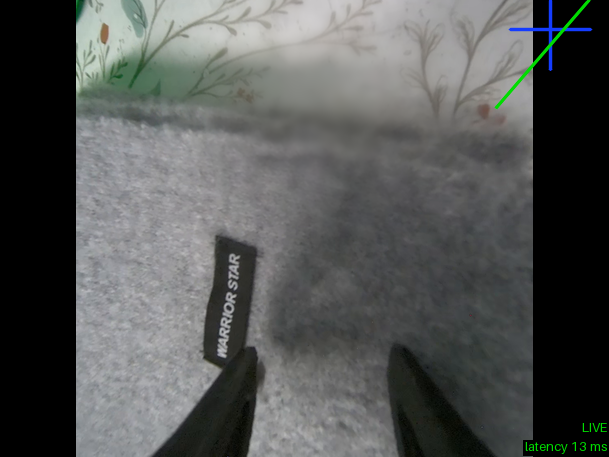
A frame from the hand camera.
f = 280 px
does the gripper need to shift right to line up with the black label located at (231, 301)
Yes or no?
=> No.
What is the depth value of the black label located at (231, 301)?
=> 10.7 centimetres.
